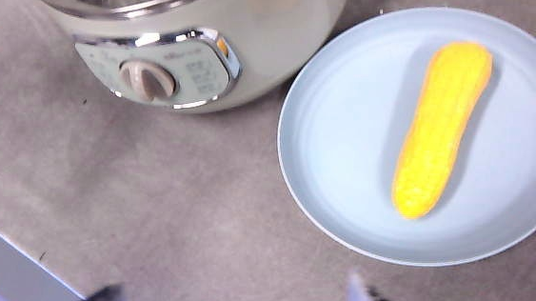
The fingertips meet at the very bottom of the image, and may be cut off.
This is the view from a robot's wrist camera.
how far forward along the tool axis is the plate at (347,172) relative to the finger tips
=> The plate at (347,172): 20.4 cm.
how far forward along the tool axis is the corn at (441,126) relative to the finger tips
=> The corn at (441,126): 17.2 cm.
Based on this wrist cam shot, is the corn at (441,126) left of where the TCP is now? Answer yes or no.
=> No
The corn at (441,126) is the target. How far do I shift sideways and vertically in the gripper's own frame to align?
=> The sideways and vertical offset from the gripper's axis to the corn at (441,126) is 13.5 cm to the right and 2.1 cm up.
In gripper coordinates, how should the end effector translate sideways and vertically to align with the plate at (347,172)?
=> Move 8.4 cm to the right and 2.1 cm down.
